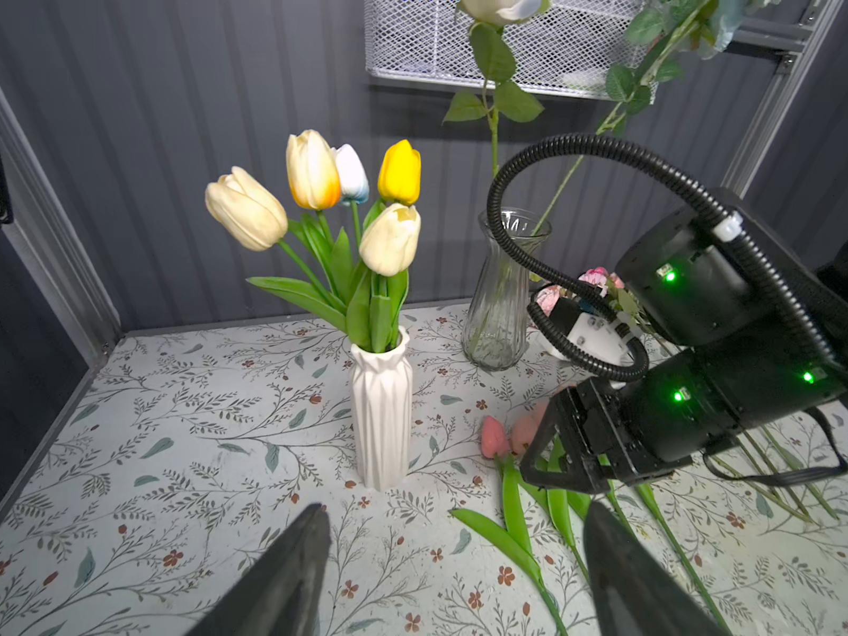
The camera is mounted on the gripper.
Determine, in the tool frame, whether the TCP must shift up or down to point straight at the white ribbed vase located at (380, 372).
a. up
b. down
b.
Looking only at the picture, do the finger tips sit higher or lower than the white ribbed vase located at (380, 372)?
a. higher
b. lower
b.
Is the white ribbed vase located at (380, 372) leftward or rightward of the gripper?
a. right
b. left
b.
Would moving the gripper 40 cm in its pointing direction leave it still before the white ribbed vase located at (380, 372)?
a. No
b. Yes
a.
